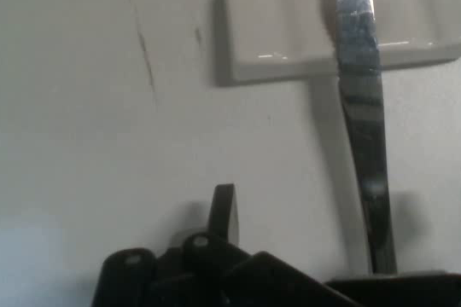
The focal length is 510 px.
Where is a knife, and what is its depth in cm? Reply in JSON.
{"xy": [357, 50], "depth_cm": 19.8}
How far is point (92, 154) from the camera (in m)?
0.199
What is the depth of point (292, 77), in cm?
21.1
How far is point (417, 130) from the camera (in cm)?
21.1
